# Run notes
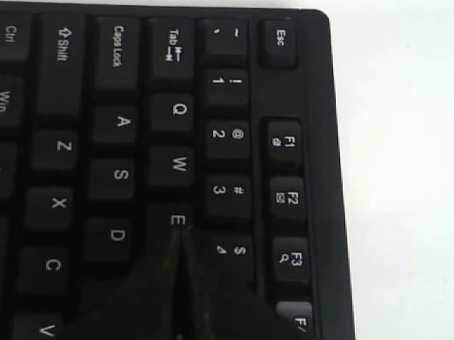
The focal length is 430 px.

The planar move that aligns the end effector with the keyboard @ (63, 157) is 38 millimeters left and 25 millimeters up.
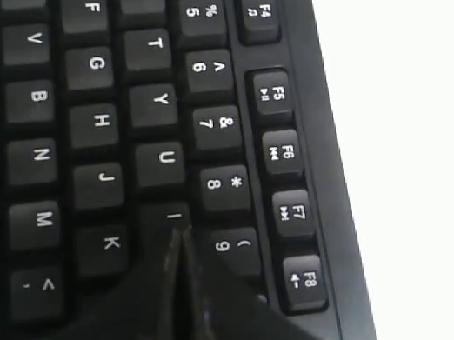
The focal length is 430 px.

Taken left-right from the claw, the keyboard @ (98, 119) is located 25 millimeters left.
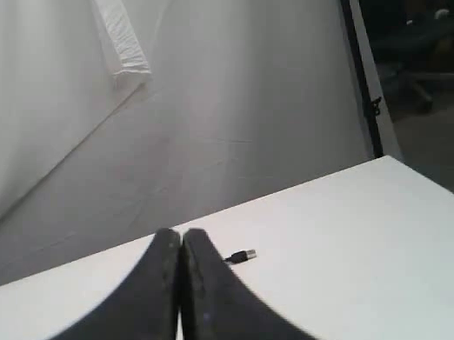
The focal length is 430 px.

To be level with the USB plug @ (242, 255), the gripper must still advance 354 millimeters.
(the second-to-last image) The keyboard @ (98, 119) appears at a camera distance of 134 millimeters.
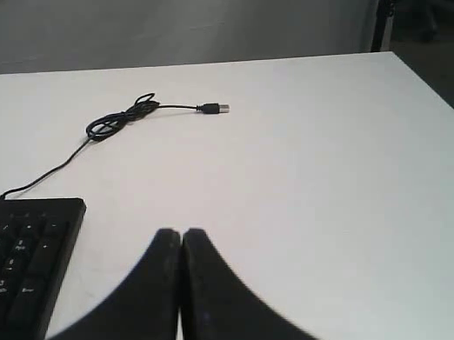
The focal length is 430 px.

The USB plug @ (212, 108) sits 502 millimeters from the camera.
